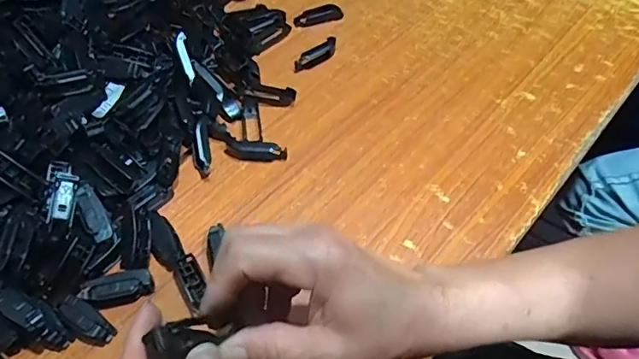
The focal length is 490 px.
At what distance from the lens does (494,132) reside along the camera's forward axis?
461mm

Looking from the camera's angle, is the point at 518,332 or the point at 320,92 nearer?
the point at 518,332

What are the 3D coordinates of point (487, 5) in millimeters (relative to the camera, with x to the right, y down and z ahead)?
(196, -203, 570)

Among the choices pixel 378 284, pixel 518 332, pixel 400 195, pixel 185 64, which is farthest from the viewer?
pixel 185 64

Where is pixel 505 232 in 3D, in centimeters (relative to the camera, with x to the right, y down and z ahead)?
(15.1, 4.3, 39.6)

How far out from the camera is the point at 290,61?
0.51 metres

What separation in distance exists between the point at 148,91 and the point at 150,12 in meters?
0.17

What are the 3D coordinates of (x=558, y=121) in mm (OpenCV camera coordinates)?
(227, -55, 464)

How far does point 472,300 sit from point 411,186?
163 millimetres

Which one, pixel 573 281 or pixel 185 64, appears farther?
pixel 185 64

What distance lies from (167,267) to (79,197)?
85 millimetres

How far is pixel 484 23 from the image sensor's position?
548 mm

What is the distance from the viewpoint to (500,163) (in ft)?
1.44

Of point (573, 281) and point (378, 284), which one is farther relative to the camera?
point (573, 281)

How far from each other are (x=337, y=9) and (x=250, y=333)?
1.331 feet

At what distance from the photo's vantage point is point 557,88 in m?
0.49

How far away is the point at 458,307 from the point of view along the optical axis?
0.888 ft

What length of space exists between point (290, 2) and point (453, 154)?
27.6cm

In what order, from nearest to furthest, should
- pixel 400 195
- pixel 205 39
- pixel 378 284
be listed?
pixel 378 284
pixel 400 195
pixel 205 39

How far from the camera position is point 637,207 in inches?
25.42

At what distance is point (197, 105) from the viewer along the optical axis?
17.68 inches

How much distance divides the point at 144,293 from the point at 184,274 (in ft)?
0.11

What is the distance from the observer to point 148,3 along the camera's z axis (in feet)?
1.83
